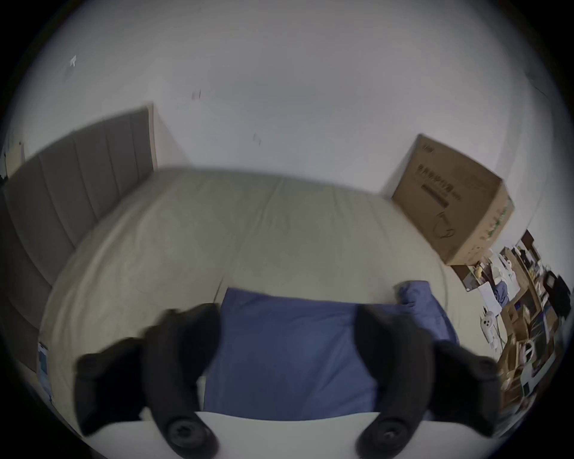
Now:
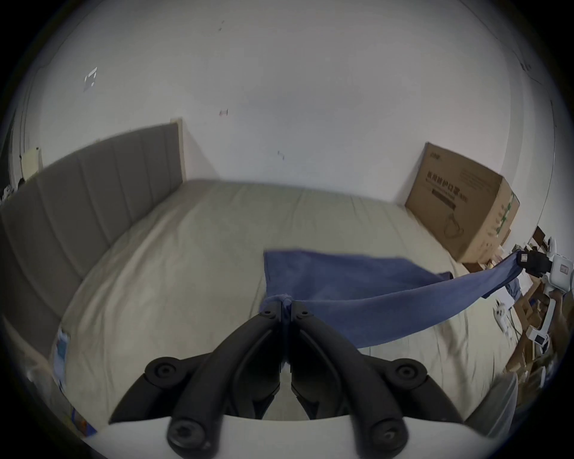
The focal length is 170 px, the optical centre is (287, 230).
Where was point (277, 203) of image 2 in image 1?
[249, 194]
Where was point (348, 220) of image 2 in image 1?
[328, 215]
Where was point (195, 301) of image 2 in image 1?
[148, 315]
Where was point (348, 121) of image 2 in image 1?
[334, 105]
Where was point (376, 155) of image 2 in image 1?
[363, 144]
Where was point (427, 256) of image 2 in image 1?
[414, 258]
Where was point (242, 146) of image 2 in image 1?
[215, 131]
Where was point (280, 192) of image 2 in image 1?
[254, 182]
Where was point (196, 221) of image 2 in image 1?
[158, 217]
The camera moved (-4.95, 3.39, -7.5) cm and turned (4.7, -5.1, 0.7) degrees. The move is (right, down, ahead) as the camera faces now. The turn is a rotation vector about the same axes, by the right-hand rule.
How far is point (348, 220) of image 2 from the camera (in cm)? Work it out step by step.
In image 1: (328, 215)
Lens distortion: small
Without the rotation = (328, 215) rotated by (-4.7, 5.1, -0.7) degrees = (344, 228)
Shift in y = 228 - 220 = 8 px, too small to triangulate
Depth by eye ≈ 70.4 cm
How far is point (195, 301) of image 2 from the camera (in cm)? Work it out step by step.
In image 1: (148, 315)
Lens distortion: too large to triangulate
Depth by eye ≈ 31.8 cm
